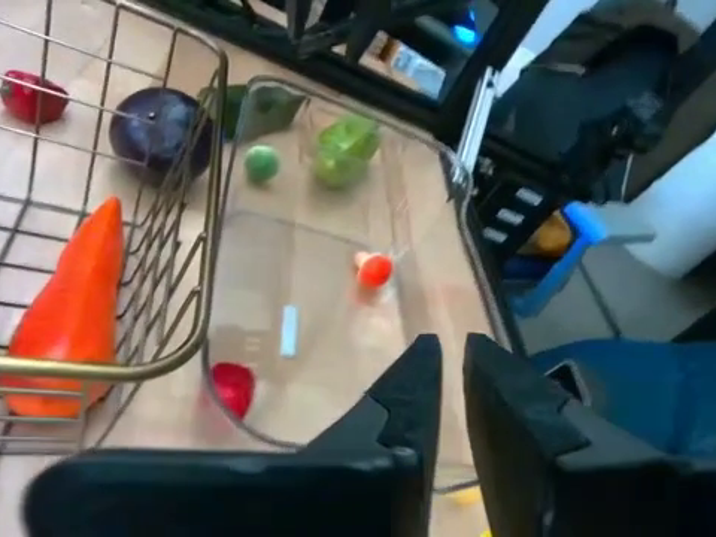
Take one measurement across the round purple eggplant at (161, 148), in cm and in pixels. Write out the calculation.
Actual span: about 6.5 cm
Edge pixels: (161, 88), (161, 182)
Span in the image = 182 - 88 = 94 px
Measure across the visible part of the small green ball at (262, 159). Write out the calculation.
Actual span: about 3.2 cm
Edge pixels: (262, 145), (262, 184)
Span in the image = 184 - 145 = 39 px
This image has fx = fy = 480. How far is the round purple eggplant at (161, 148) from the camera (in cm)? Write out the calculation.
Depth = focal length * actual span / span in the image = 480 * 6.5 / 94 = 33.2 cm
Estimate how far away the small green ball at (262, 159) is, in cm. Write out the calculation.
Depth = focal length * actual span / span in the image = 480 * 3.2 / 39 = 39.4 cm
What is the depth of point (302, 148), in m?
0.483
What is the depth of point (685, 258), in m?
3.213
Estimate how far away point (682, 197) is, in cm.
299.4
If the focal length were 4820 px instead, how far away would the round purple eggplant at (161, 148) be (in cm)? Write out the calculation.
Depth = focal length * actual span / span in the image = 4820 * 6.5 / 94 = 333.3 cm
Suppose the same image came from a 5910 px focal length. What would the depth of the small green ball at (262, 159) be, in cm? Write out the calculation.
Depth = focal length * actual span / span in the image = 5910 * 3.2 / 39 = 484.9 cm
